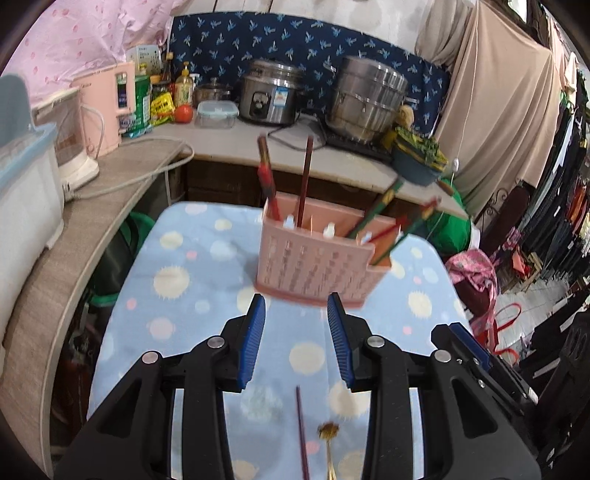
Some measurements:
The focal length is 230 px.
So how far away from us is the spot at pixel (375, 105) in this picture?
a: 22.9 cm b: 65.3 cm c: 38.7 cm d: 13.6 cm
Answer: b
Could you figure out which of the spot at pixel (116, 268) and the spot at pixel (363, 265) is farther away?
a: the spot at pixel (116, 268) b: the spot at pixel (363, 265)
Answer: a
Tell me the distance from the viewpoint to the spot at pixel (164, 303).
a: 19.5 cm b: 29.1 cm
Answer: b
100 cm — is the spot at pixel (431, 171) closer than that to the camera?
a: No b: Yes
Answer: b
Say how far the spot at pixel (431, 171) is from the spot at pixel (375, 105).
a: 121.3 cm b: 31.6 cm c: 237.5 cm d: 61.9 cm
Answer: b
